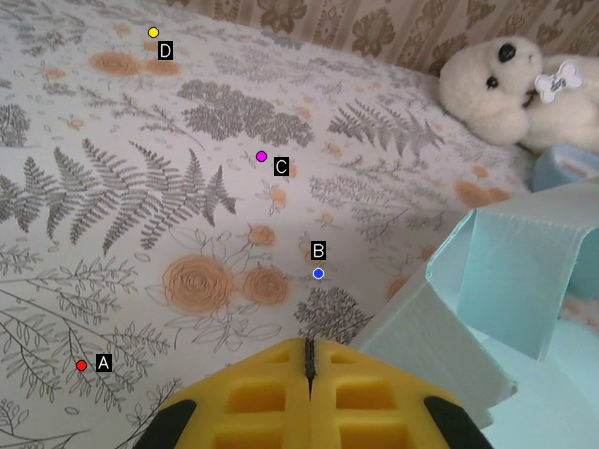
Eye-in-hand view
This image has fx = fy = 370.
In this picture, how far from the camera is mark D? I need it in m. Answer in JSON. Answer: {"value_m": 0.385}
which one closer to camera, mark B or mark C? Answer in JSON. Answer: {"value": "mark B"}
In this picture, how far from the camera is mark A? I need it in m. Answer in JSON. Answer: {"value_m": 0.170}
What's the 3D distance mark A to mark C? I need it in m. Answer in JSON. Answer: {"value_m": 0.198}
